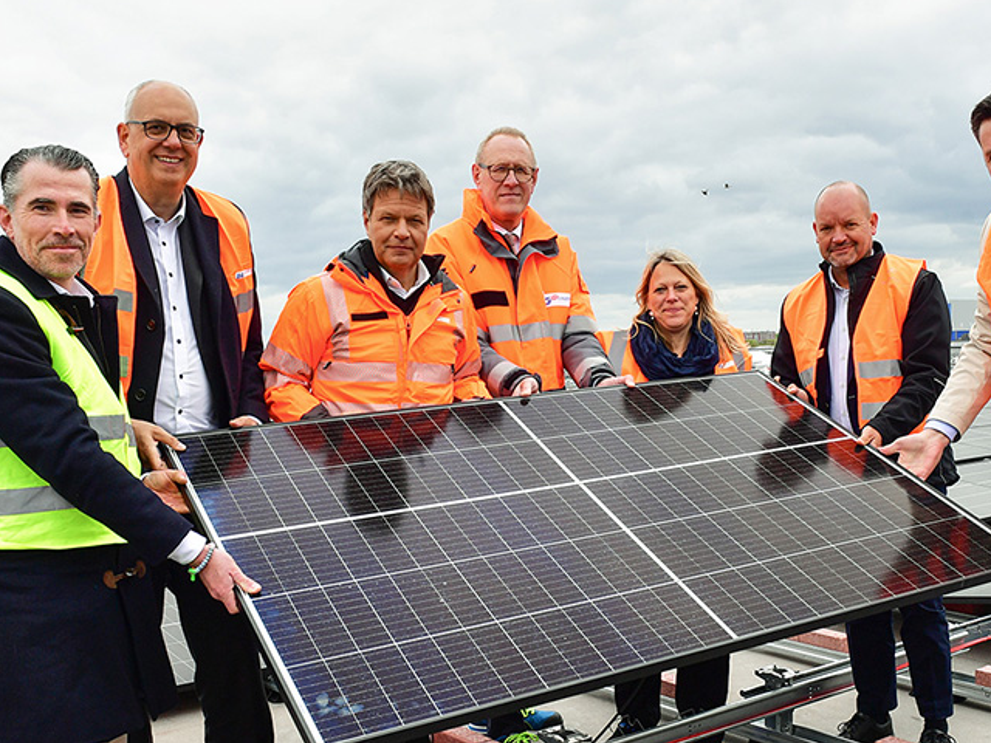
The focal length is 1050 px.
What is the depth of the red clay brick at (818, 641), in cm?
756.6
